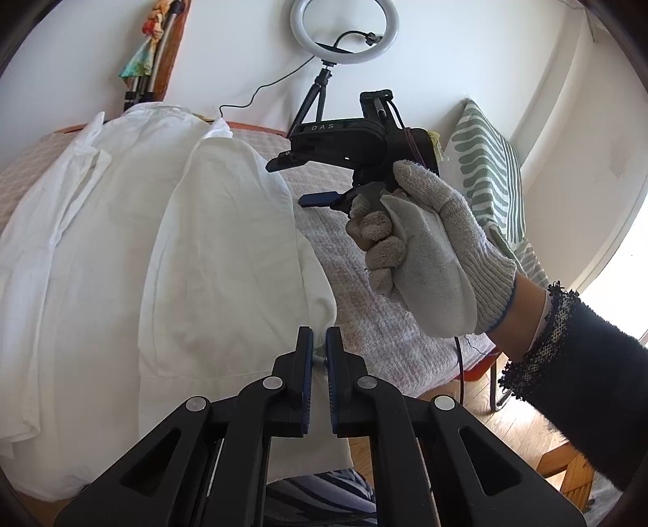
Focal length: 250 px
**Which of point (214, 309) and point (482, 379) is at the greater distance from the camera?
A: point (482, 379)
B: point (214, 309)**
A

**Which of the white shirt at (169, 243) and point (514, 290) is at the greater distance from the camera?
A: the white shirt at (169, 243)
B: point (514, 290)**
A

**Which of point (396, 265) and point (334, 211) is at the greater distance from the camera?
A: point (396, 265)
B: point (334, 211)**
B

